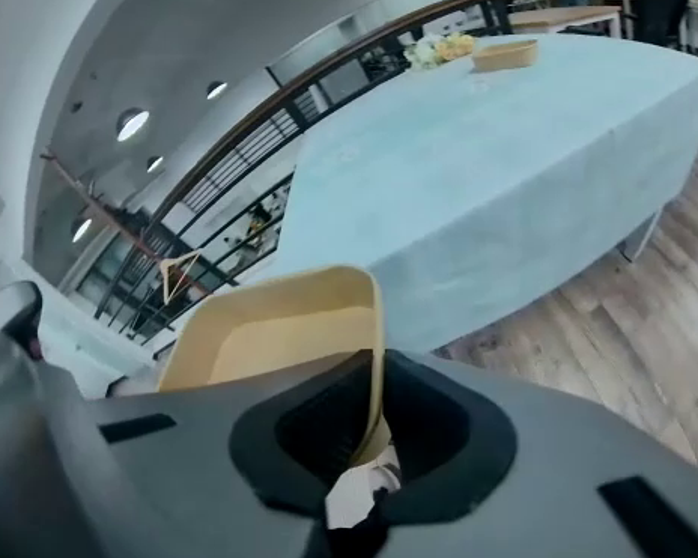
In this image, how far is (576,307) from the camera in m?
0.585

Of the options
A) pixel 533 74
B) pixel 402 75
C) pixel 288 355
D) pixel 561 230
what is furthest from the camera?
pixel 402 75

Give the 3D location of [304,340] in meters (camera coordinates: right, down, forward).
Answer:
(-0.033, 0.046, 0.170)

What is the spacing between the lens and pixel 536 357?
0.618m

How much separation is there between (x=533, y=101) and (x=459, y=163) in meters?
0.188

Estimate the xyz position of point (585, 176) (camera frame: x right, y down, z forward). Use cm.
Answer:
(27.3, -10.8, 16.3)

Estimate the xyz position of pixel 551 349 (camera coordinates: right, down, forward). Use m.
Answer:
(0.666, 0.270, 0.595)

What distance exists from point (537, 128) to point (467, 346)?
77.9 centimetres

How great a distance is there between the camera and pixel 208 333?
0.189 meters

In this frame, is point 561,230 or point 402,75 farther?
point 402,75

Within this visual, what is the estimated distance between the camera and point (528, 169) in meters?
0.168

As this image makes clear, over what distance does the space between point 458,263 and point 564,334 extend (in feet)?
2.400

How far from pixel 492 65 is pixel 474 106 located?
214 millimetres

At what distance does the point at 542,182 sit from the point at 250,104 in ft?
23.594

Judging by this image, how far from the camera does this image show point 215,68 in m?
3.633

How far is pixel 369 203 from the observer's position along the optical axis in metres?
0.291

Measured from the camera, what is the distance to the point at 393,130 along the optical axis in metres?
0.402

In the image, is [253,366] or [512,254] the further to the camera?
[512,254]

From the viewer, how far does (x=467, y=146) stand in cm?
24.2

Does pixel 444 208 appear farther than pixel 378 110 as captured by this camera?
No

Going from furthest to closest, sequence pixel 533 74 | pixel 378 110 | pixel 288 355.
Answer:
pixel 378 110
pixel 533 74
pixel 288 355

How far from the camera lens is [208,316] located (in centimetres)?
18.9

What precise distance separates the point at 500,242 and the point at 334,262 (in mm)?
191
